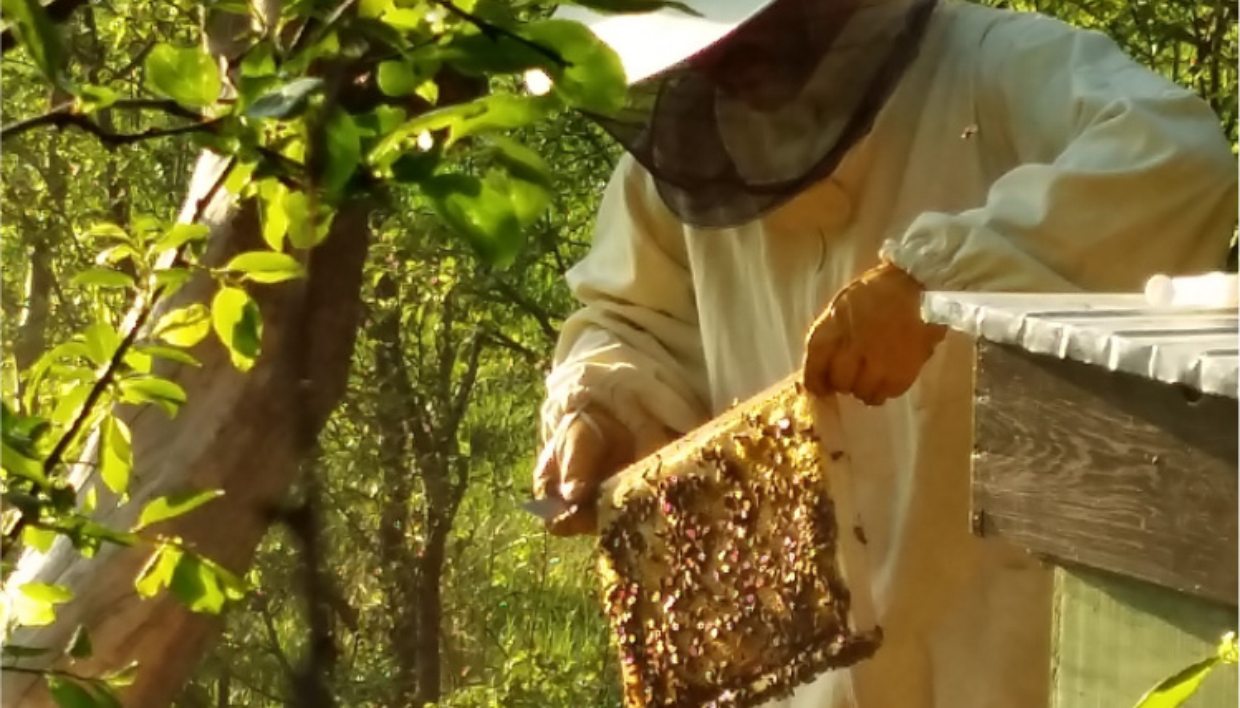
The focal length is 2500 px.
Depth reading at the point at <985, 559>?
2.54 metres
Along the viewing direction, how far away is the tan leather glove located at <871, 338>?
2.29 metres
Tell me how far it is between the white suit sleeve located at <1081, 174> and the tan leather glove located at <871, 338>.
0.25 metres
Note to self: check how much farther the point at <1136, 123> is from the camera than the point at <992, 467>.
0.42 metres
